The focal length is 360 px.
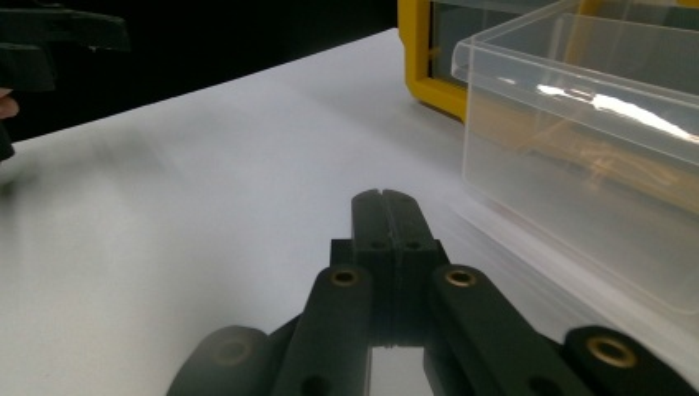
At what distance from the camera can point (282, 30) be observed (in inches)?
25.27

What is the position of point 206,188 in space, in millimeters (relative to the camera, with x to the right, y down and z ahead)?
(-106, -6, 266)

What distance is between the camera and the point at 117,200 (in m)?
0.265

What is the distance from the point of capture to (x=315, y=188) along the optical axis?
9.99 inches

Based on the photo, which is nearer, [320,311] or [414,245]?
[320,311]

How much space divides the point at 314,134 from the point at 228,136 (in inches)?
3.15

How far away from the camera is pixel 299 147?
0.300 meters

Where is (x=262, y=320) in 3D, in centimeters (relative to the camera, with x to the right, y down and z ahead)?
(-4.2, 6.1, 17.6)

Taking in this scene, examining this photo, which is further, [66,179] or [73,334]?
[66,179]

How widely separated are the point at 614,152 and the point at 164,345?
0.208 m

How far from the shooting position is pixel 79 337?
0.586 feet

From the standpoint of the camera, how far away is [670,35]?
0.176m

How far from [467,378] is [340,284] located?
27 mm

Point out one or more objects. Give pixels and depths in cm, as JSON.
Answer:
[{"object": "drawer", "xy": [594, 155], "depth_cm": 13.5}]

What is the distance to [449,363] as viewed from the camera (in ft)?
0.211

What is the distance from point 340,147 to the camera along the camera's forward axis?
293 mm

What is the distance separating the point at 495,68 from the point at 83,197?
0.976ft

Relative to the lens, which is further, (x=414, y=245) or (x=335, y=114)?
(x=335, y=114)
